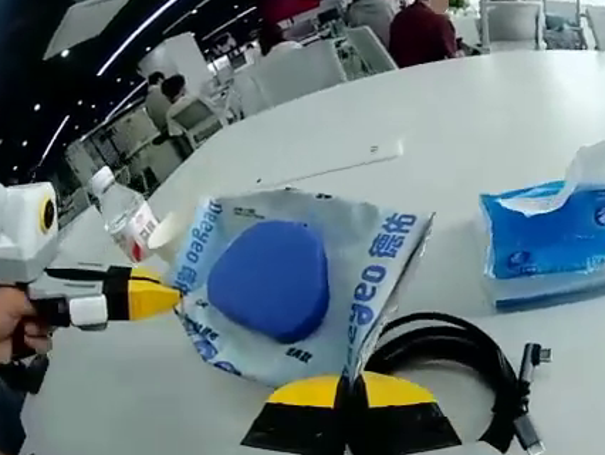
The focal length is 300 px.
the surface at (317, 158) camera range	0.493 m
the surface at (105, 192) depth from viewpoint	0.300 m
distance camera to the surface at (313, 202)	0.204 m
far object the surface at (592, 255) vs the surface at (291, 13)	the surface at (291, 13)
